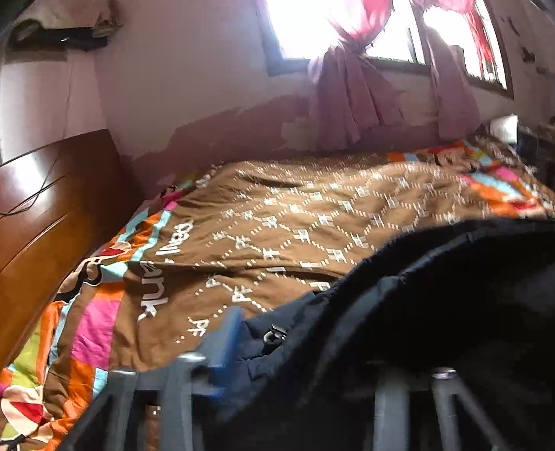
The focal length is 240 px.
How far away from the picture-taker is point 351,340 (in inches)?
2.59

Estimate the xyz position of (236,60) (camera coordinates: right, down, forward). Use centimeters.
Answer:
(-20.2, -80.9, 94.1)

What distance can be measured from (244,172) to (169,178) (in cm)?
59.8

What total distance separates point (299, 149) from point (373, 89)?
494 millimetres

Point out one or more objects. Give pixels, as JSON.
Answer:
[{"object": "wooden headboard", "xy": [36, 223]}, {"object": "dark small table", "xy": [548, 154]}, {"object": "large black garment", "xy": [459, 311]}]

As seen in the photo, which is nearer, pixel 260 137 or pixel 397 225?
pixel 397 225

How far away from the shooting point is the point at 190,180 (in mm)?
926

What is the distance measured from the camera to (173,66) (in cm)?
92.3

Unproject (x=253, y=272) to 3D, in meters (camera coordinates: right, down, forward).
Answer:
(-0.035, 0.068, 0.341)

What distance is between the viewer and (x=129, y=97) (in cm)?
95.8

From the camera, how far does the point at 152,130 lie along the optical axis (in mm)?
1058

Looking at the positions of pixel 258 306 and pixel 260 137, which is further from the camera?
pixel 260 137

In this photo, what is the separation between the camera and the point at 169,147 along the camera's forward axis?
43.63 inches

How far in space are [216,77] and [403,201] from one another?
1022 millimetres

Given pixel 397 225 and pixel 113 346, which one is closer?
pixel 113 346

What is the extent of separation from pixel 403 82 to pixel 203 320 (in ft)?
4.436

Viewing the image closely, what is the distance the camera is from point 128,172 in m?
1.109

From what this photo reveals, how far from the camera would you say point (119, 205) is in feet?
3.172
